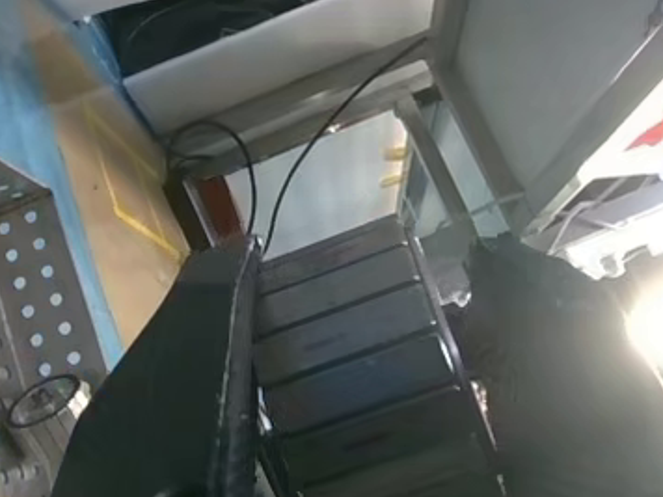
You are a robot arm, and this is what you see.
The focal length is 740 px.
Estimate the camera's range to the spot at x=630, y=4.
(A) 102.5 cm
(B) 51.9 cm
(B) 51.9 cm

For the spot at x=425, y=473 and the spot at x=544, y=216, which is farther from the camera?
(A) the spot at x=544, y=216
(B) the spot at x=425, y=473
(A) the spot at x=544, y=216

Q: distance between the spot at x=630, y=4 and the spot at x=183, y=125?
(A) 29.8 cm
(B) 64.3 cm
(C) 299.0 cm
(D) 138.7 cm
(B) 64.3 cm

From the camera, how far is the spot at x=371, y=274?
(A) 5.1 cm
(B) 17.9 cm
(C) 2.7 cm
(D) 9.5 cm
(D) 9.5 cm

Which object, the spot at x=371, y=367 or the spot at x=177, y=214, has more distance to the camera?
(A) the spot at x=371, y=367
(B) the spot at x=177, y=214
(B) the spot at x=177, y=214

